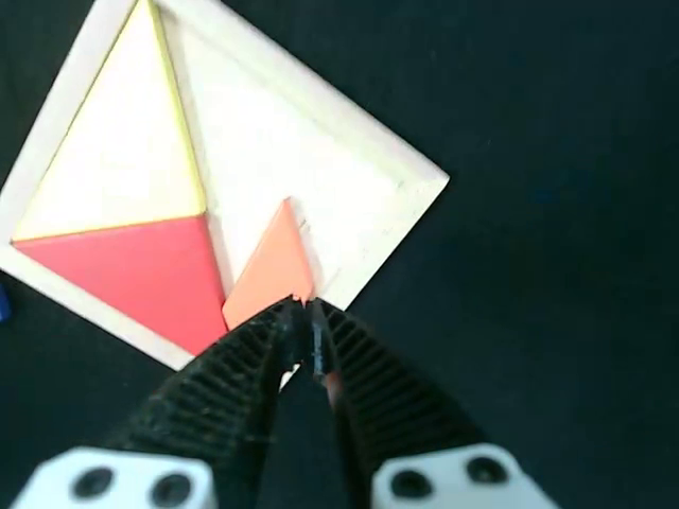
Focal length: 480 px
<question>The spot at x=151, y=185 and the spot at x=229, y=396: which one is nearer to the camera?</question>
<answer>The spot at x=229, y=396.</answer>
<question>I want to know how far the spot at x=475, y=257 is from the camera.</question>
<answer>179 millimeters.</answer>
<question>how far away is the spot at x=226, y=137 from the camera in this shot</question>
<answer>162 millimeters.</answer>
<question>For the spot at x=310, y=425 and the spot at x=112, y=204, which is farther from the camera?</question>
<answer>The spot at x=310, y=425.</answer>
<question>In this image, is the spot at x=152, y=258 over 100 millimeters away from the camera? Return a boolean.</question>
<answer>True</answer>
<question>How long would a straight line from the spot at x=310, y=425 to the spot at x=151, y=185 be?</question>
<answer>117 millimeters.</answer>
